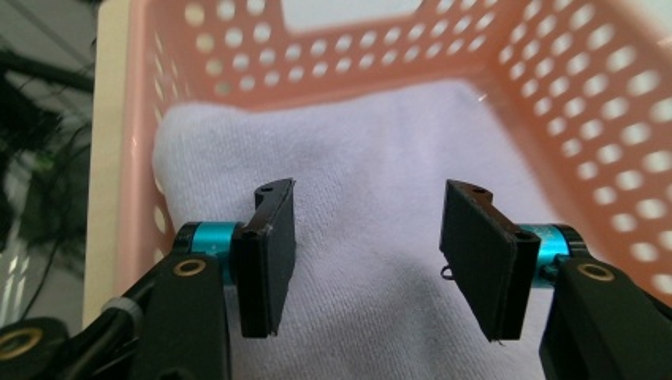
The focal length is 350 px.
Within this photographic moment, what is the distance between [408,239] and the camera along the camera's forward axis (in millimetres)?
181

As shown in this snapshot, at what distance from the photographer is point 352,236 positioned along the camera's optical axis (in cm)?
17.2

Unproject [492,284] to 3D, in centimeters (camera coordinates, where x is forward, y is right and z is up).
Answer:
(7.7, 3.5, -2.1)

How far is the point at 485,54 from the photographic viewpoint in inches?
9.49

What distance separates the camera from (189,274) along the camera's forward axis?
0.211 feet

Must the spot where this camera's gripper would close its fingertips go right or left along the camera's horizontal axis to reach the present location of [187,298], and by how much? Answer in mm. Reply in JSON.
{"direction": "left", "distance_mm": 35}

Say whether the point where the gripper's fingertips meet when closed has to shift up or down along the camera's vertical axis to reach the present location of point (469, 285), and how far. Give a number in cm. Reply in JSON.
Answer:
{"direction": "down", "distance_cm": 1.7}

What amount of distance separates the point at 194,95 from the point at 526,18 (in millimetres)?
210

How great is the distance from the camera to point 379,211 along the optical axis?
0.614 feet

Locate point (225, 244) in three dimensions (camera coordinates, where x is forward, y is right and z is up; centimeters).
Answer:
(7.8, -2.5, -1.2)

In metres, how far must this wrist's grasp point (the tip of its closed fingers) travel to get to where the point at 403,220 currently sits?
0.080

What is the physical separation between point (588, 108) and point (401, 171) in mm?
108

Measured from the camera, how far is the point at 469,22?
0.218 meters

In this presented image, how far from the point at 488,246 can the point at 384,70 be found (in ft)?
0.594

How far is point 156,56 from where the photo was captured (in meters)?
0.152

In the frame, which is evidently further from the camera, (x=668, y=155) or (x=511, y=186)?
(x=511, y=186)

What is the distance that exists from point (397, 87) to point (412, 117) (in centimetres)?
3.0

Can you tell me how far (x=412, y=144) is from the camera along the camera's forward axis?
0.217 m

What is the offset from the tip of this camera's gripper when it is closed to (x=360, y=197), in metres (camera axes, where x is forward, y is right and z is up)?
(0.071, 0.003, 0.004)

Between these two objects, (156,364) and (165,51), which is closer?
(156,364)

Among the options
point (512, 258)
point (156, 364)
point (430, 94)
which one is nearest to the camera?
point (156, 364)

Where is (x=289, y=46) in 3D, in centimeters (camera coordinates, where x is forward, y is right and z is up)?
(20.3, -2.8, 8.5)

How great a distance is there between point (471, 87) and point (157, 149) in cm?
20.9

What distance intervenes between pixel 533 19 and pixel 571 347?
21.6 centimetres

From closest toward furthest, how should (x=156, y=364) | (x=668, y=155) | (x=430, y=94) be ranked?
(x=156, y=364) → (x=668, y=155) → (x=430, y=94)

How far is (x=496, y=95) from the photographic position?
0.240m
